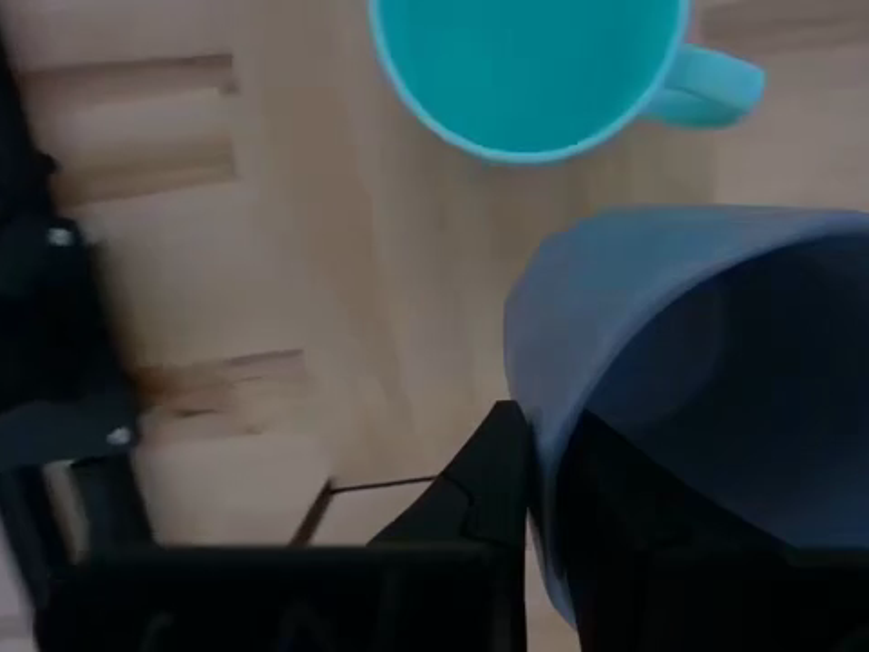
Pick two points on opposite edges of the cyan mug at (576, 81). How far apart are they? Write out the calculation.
Real span ≈ 10.9 cm
Opposite edges: (391, 81), (763, 81)
Span in the image = 763 - 391 = 372 px
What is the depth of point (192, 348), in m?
0.323
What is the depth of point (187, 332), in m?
0.321
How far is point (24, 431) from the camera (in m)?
0.304
